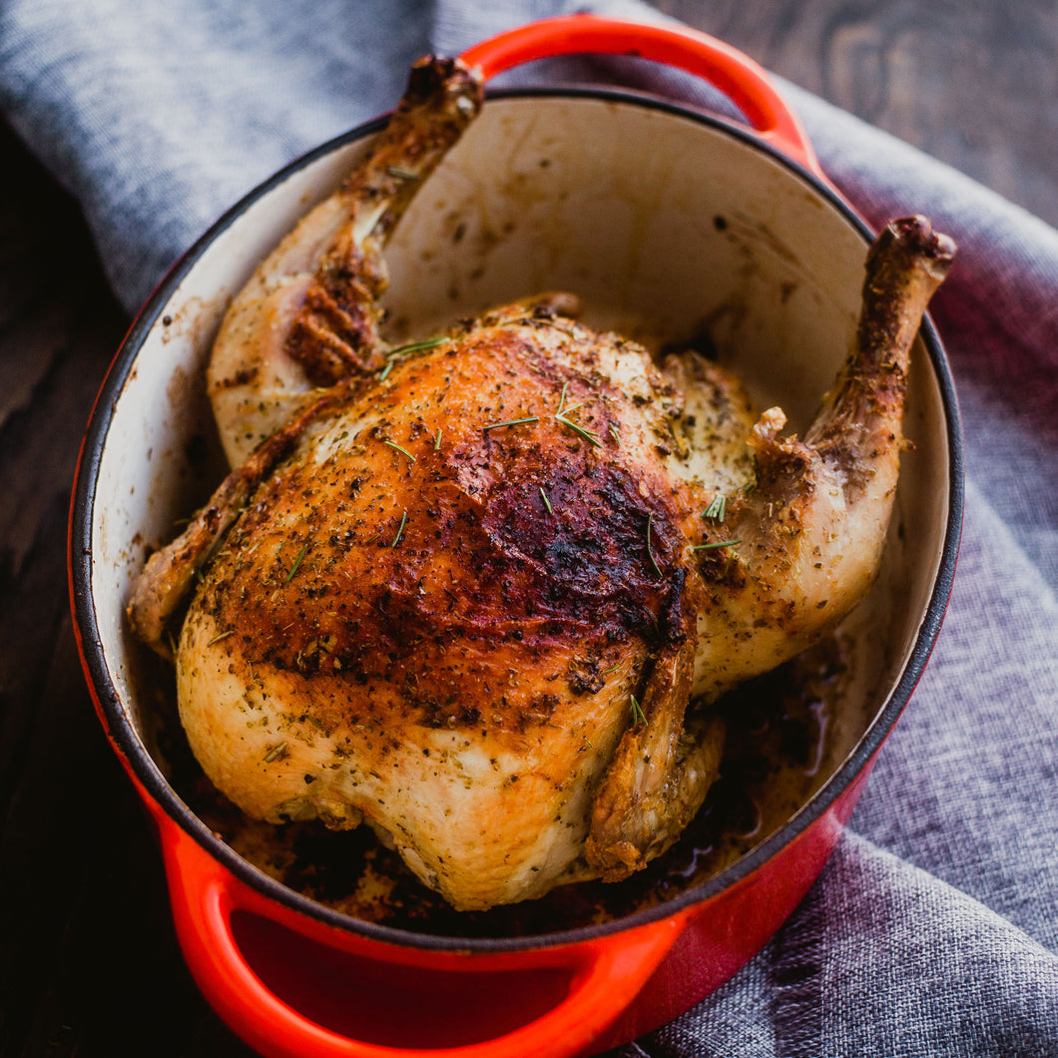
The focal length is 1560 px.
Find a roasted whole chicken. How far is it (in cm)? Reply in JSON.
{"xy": [503, 547], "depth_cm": 41.4}
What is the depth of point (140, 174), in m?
0.580
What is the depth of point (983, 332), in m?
0.603
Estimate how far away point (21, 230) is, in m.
0.618
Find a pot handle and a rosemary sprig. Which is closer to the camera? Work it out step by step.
Pot handle: pixel (664, 52), depth ≈ 52.4 cm
Rosemary sprig: pixel (650, 546), depth ≈ 42.5 cm
Compare the depths: 42.5 < 52.4
Closer: rosemary sprig
